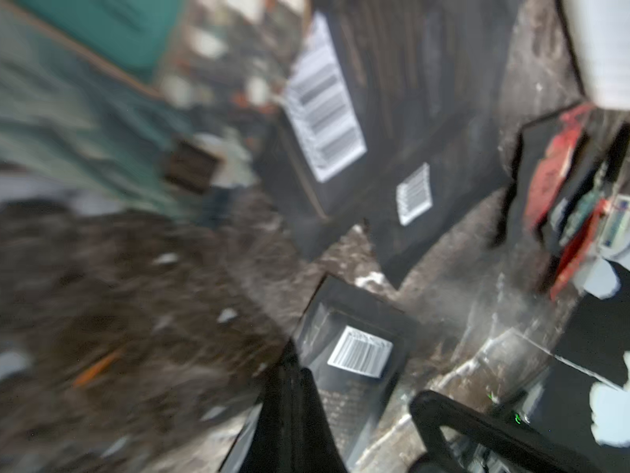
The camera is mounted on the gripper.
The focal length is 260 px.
Query: Which is the more faraway one, the spot at pixel (x=334, y=341) or the spot at pixel (x=490, y=168)?
Result: Looking at the spot at pixel (x=334, y=341) and the spot at pixel (x=490, y=168), the one further back is the spot at pixel (x=490, y=168).
Query: Kindly provide the distance between the spot at pixel (x=573, y=91) and the spot at pixel (x=453, y=144). [centimetres] A rough figure will do.
Result: The Euclidean distance from the spot at pixel (x=573, y=91) to the spot at pixel (x=453, y=144) measures 13 centimetres.
Query: Compute the depth of the spot at pixel (x=371, y=82) in camera coordinates. [centimetres] A rough figure will do.
Result: The camera sees the spot at pixel (x=371, y=82) at a depth of 8 centimetres.
